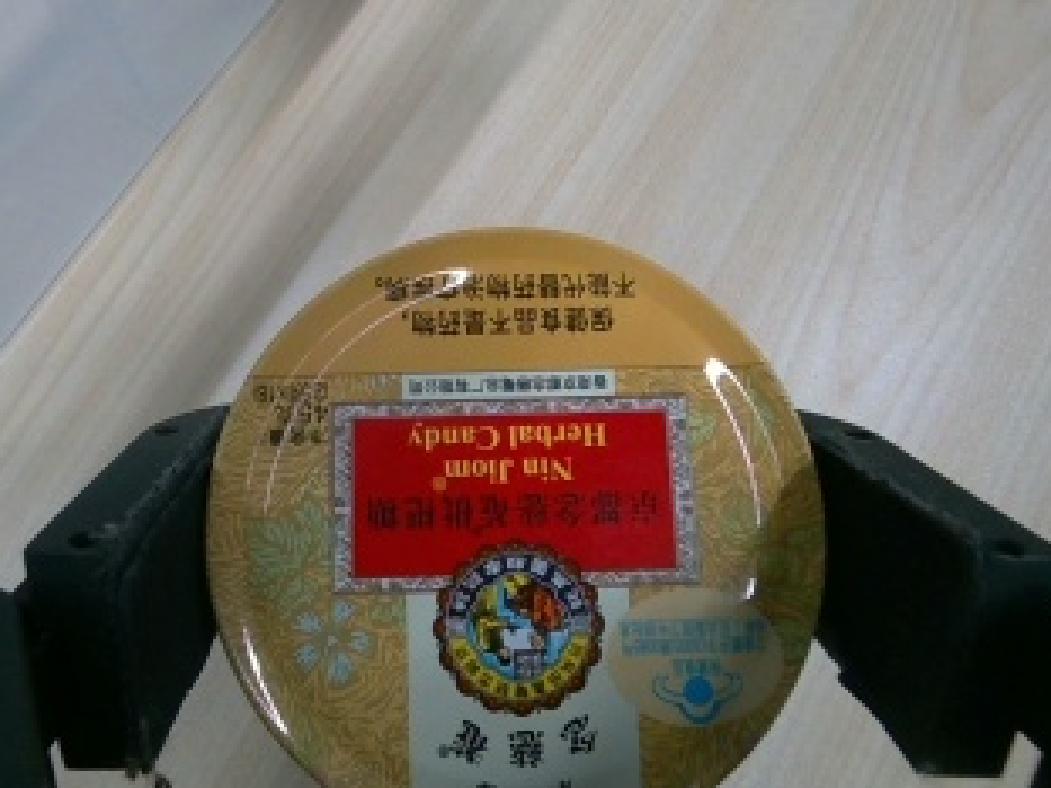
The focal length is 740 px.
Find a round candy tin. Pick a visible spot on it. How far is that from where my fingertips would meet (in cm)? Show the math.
Where the fingertips would meet: pixel (498, 455), depth ≈ 11.4 cm
Round candy tin: pixel (518, 519), depth ≈ 7.6 cm
Forward = object depth - fingertip depth = 7.6 - 11.4 = -3.8 cm
Right of the fingertips ≈ -0.1 cm
Down from the fingertips ≈ 0.4 cm
Total distance = sqrt(forward^2 + right^2 + down^2) = sqrt((-3.8)^2 + (-0.1)^2 + 0.4^2) = 3.8 cm
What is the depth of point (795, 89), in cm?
18.4
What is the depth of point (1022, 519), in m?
0.161
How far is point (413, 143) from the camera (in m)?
0.177
